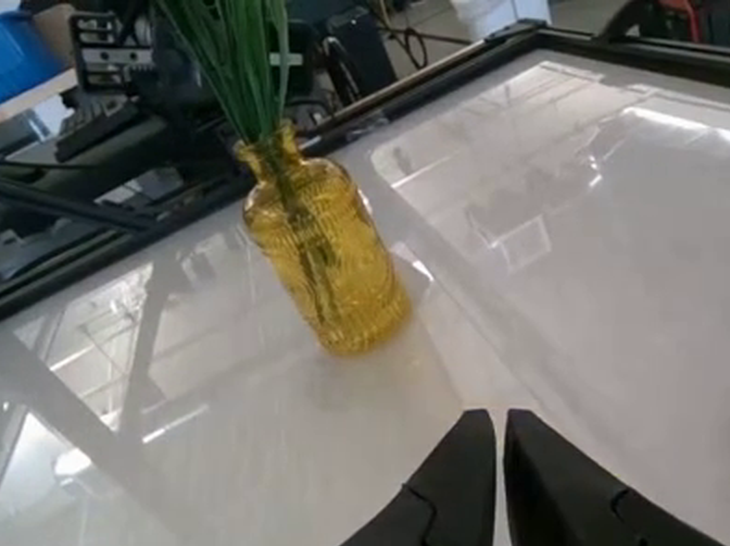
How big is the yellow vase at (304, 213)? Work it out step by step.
Actual size ≈ 12.5 cm
Edge pixels: (268, 140), (372, 347)
Size in the image = √((372 - 268)² + (347 - 140)²) = 232 px
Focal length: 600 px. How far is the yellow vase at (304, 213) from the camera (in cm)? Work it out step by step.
Depth = focal length × actual size / size in the image = 600 × 12.5 / 232 = 32.3 cm
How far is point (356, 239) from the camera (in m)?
0.320
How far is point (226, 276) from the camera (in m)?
0.522
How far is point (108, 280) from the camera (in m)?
0.641
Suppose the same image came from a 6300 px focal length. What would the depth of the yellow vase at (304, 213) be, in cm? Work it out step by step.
Depth = focal length × actual size / size in the image = 6300 × 12.5 / 232 = 339.4 cm
